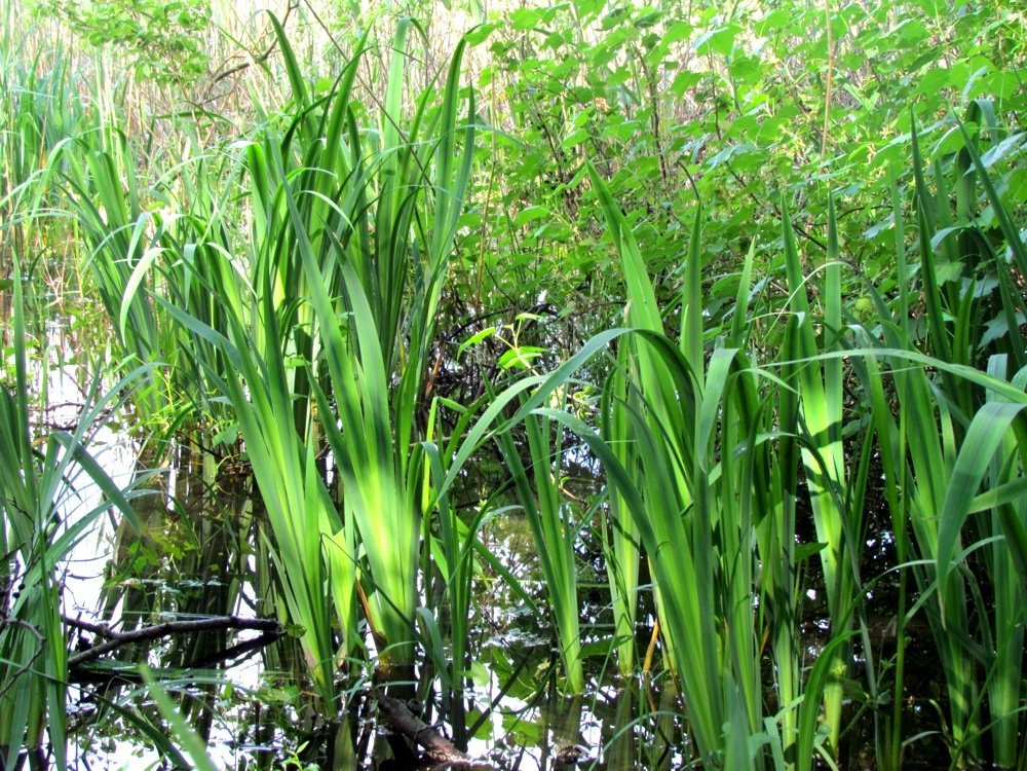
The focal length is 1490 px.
The photo places the driftwood at x=166, y=630 at a depth of 2.1 m.
The photo places the tall green reed at x=347, y=344 at a depth of 2.5 m.
The photo places the surface at x=255, y=565 at a depth of 2.7 m.
The photo places the surface at x=676, y=560 at a depth of 1.8 m.
The photo places the surface at x=697, y=629 at a depth of 1.8 m.
The photo places the surface at x=403, y=192 at a depth of 2.6 m.
The driftwood at x=166, y=630 and the tall green reed at x=347, y=344 sit about 0.6 m from each other.
The 3D distance between the surface at x=697, y=629 and the surface at x=255, y=565 comes to 1.1 m.
